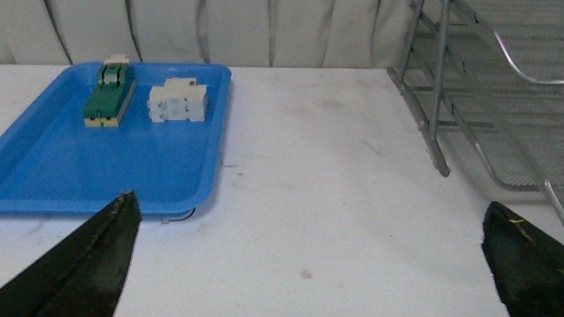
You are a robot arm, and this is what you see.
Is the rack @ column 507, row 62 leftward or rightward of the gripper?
My answer: right.
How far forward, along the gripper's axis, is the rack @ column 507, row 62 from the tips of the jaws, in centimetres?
Roughly 27.9 centimetres ahead of the tips.
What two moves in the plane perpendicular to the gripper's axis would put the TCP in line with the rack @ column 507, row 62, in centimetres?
It's 21.1 centimetres to the right and 9.0 centimetres down.
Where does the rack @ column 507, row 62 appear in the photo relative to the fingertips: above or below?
In the photo, the rack @ column 507, row 62 is above the fingertips.
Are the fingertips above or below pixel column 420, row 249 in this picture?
In the picture, the fingertips are above pixel column 420, row 249.
